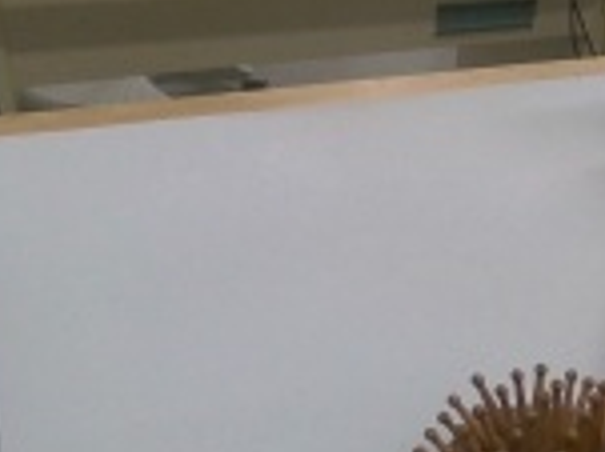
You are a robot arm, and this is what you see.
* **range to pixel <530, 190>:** 38.5 centimeters
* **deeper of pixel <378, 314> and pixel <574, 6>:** Pixel <574, 6>
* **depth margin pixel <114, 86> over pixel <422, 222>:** 112.3 centimeters
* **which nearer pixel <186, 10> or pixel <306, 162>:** Pixel <306, 162>
